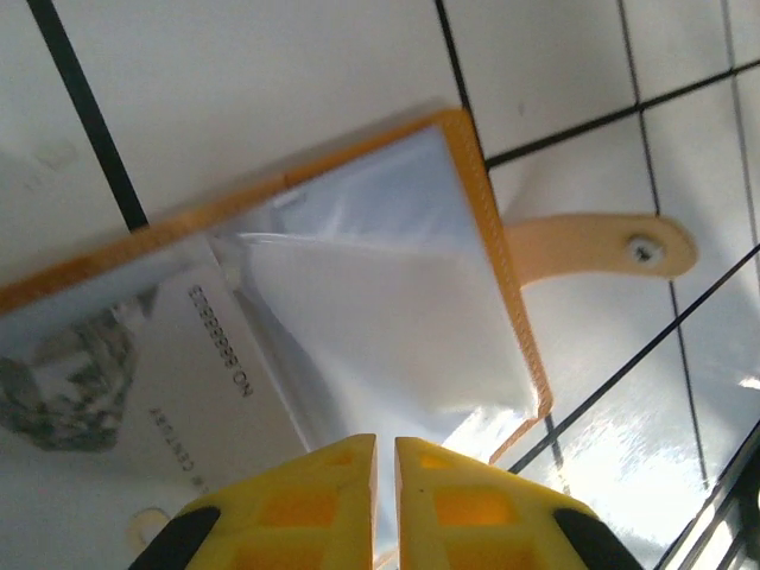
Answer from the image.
Does the grey credit card at (179, 380) lie left or right of the jaws? Format: JSON
Answer: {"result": "left"}
i need the depth for the grey credit card at (179, 380)
Measure in metres. Format: JSON
Answer: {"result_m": 0.090}
In the image, to point at the grey credit card at (179, 380), up or down for the end effector? Format: JSON
Answer: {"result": "up"}
